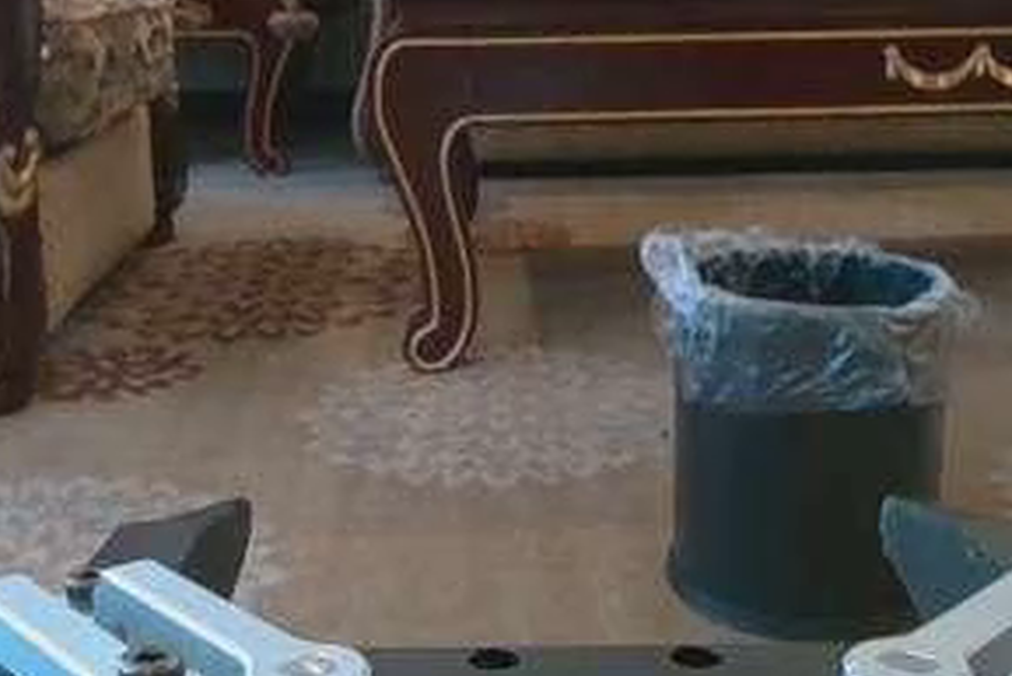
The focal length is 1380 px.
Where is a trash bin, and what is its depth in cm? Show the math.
Pixel: (810, 348)
Edges: (677, 434), (940, 434)
Apparent span = 940 − 677 = 263 px
Actual span ≈ 20.0 cm
Depth = focal length × actual span / apparent span = 1380 × 20.0 / 263 = 104.9 cm
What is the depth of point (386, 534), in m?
1.268
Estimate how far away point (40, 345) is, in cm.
163.6
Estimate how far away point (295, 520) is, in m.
1.298
